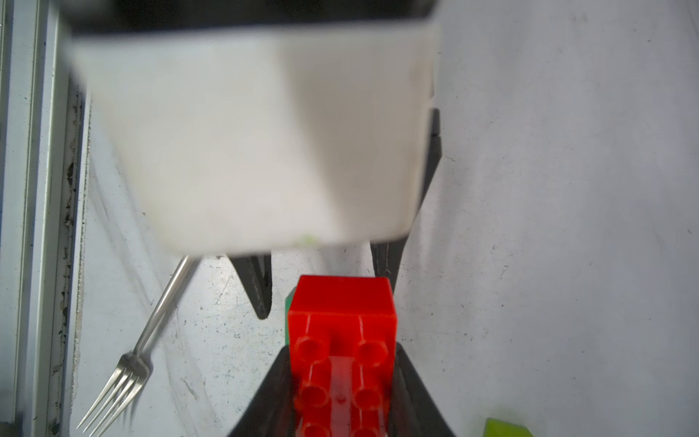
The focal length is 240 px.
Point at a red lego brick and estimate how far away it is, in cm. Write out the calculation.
Pixel: (343, 321)
Endpoints: (290, 356), (394, 356)
Span in pixels = 394 - 290 = 104 px
True span ≈ 3.2 cm
Distance = focal length · true span / span in pixels = 240 · 3.2 / 104 = 7.4 cm
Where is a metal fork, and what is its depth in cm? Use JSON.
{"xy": [132, 372], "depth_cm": 19.9}
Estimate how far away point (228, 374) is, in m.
0.200
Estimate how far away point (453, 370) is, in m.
0.192
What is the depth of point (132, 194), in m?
0.197
